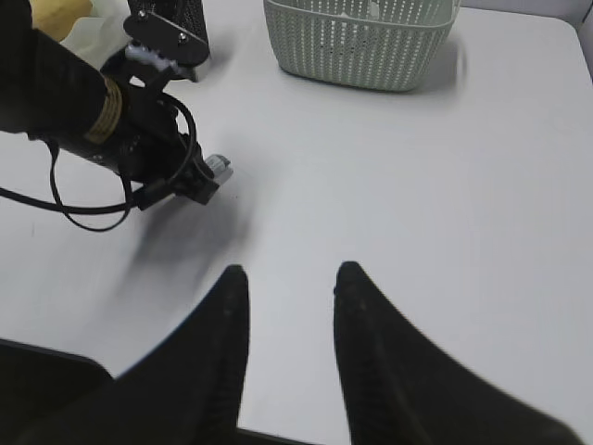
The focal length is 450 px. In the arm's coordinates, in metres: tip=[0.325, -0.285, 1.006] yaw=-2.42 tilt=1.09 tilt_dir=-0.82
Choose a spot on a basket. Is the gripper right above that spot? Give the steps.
Basket: pixel (365, 44)
Spot straight below the gripper: below the image
Error right in the image ≈ 0.070 m
Error up in the image ≈ 0.347 m
Image right, in the arm's axes = (cos(yaw), sin(yaw)) = (cos(-2.42), sin(-2.42)) = (-0.751, -0.661)
Image up, in the arm's axes = (-sin(yaw), cos(yaw)) = (0.661, -0.751)
Move = error right × image right + error up × image up = 0.070 × (-0.751, -0.661) + 0.347 × (0.661, -0.751) = (0.177, -0.307) m
Goal = tip + move = (0.325, -0.285) + (0.177, -0.307) = (0.502, -0.592) m
Distance to move = √(0.177² + (-0.307)²) = 0.354 m
Lined up (within 0.02 m)? 0.354 ≥ 0.02, so no
